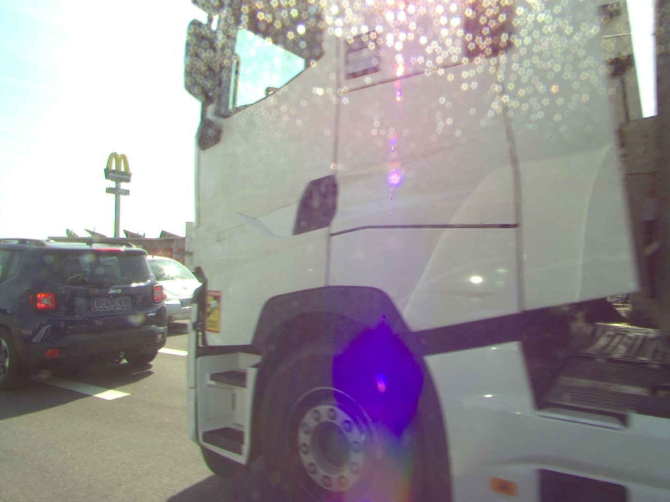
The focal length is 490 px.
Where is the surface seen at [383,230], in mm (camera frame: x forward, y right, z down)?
(2343, 233, -95)

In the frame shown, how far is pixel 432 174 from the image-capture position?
2.19 m

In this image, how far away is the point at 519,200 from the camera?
6.44ft

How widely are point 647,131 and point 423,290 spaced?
1423 mm

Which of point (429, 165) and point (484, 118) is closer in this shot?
point (484, 118)

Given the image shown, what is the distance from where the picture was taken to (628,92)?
1.63 metres

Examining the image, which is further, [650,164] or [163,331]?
[163,331]

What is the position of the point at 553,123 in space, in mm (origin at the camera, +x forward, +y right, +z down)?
(1866, 862, -485)

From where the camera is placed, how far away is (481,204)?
2056 mm

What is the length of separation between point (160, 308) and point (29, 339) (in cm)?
151

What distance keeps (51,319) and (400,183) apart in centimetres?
480

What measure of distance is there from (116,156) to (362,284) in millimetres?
61676

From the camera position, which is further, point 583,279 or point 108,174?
point 108,174

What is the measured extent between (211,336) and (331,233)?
7381 mm

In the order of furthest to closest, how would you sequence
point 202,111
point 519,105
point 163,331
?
point 163,331 → point 202,111 → point 519,105

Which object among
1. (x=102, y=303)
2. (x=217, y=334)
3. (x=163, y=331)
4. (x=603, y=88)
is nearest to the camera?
(x=603, y=88)

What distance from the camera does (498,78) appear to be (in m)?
1.97

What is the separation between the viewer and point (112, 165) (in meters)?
57.3

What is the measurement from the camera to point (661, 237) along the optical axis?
1.89m

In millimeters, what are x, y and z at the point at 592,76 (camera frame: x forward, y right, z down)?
(1748, 959, -628)

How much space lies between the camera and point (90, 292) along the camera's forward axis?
19.3ft

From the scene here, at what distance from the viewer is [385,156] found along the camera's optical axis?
7.65 feet

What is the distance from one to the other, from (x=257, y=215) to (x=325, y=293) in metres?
0.68
